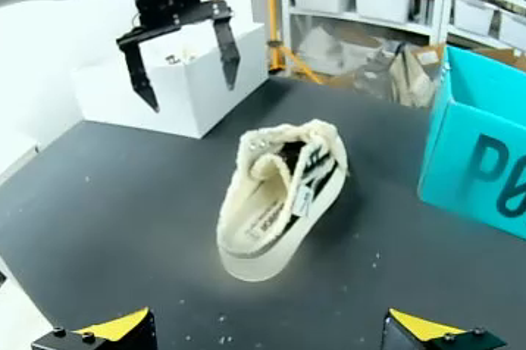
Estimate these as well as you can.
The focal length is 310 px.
width of the shoe at pixel x=265, y=211 in scene - 11.2cm
the teal shoebox distance from lens - 27.1cm
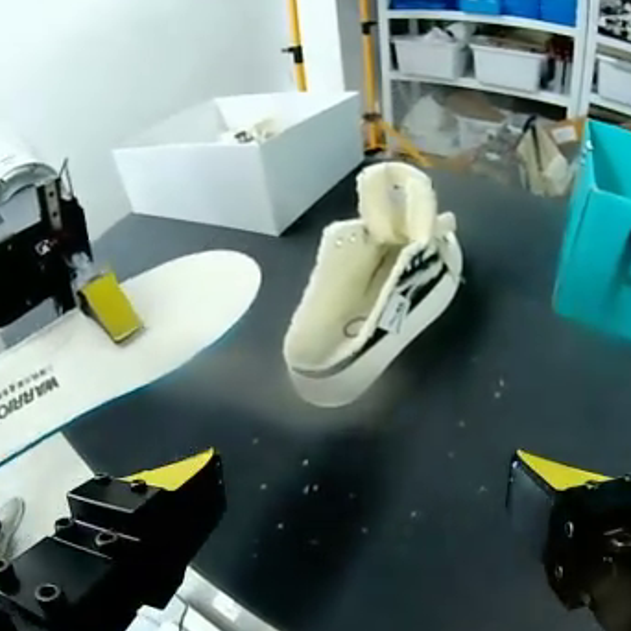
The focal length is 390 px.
the shoe at pixel x=364, y=277 distance from lens - 40.0cm
